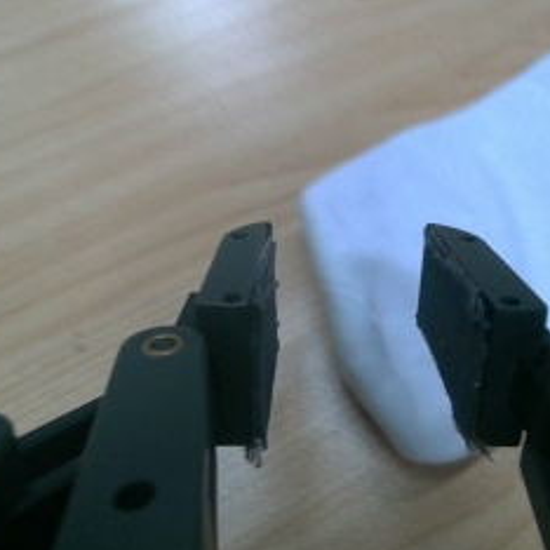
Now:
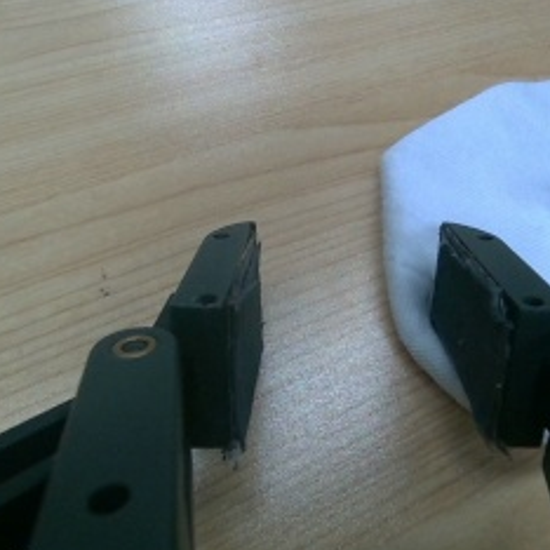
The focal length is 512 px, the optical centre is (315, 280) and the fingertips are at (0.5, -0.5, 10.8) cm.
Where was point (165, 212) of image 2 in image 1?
[125, 275]
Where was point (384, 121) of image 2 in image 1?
[307, 168]
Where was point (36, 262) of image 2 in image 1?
[26, 328]
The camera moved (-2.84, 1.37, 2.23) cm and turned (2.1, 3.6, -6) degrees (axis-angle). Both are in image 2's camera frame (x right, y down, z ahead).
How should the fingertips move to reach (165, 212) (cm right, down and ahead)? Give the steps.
Same point in image 1: (125, 275)
Lens distortion: small
Corrected for the turn = (125, 275) rotated by (-2.1, -3.6, 6) degrees = (88, 272)
Parallax in x = 88 - 165 = -77 px
Pixels from centre = 88 - 315 = -227 px
Depth = (focal length * move right - pixels from centre * move ahead) / parallax = (512 * (-2.84) - (-227) * 2.23) / (-77) = (-1454.08 - (-506.21)) / (-77) = -947.87 / (-77) = 12.3 cm
Right of the camera = (x - centre x) * depth / focal length = (165 - 315) * 12.3 / 512 = -3.6 cm
Down from the camera = (y - centre y) * depth / focal length = (212 - 280) * 12.3 / 512 = -1.6 cm
From the fingertips = (right, down, depth) - fingertips = (-3.6, -1.6, 12.3) - (0.5, -0.5, 10.8) = (-4.1, -1.1, 1.5) cm
If I closed now, would that point be between the fingertips? no
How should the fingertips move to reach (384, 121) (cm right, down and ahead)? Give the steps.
Same point in image 1: (307, 168)
Lens distortion: small
Corrected for the turn = (307, 168) rotated by (-2.1, -3.6, 6) degrees = (286, 185)
Parallax in x = 286 - 384 = -98 px
Pixels from centre = 286 - 315 = -29 px
Depth = (focal length * move right - pixels from centre * move ahead) / parallax = (512 * (-2.84) - (-29) * 2.23) / (-98) = (-1454.08 - (-64.67)) / (-98) = -1389.41 / (-98) = 14.2 cm
Right of the camera = (x - centre x) * depth / focal length = (384 - 315) * 14.2 / 512 = 1.9 cm
Down from the camera = (y - centre y) * depth / focal length = (121 - 280) * 14.2 / 512 = -4.4 cm
From the fingertips = (right, down, depth) - fingertips = (1.9, -4.4, 14.2) - (0.5, -0.5, 10.8) = (1.4, -3.9, 3.4) cm
If I closed now, would that point be between the fingertips? no
